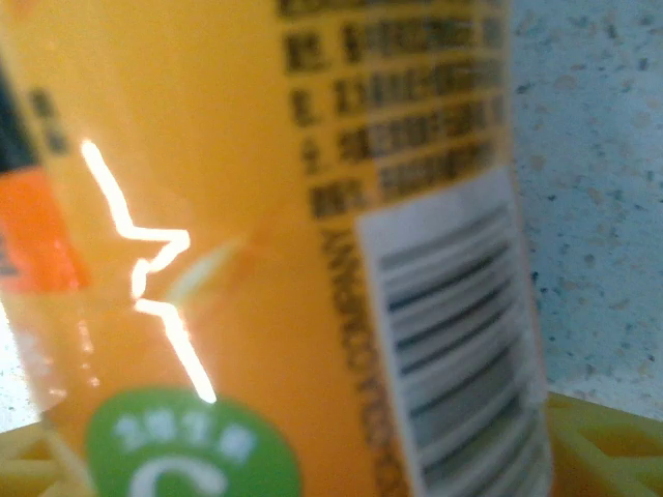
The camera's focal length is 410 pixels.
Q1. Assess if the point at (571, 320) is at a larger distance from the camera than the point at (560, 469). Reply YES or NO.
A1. YES.

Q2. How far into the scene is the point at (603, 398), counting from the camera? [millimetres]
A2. It's about 101 mm away.

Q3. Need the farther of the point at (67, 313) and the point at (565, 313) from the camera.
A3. That would be the point at (565, 313).

